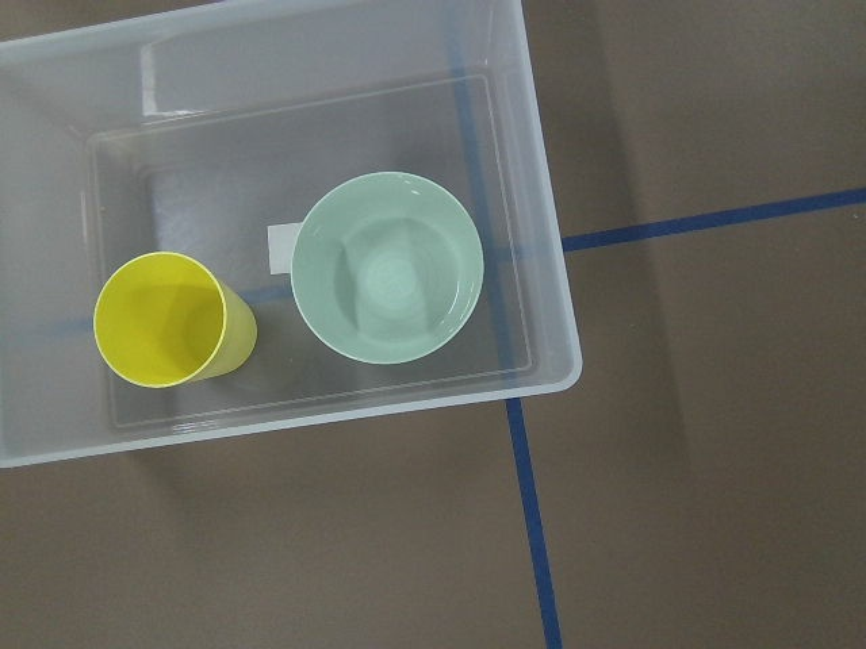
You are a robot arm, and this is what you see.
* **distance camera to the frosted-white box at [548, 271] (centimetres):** 34.4
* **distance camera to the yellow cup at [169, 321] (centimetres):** 42.0
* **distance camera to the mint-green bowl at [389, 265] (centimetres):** 43.1
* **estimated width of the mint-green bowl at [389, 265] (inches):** 4.8
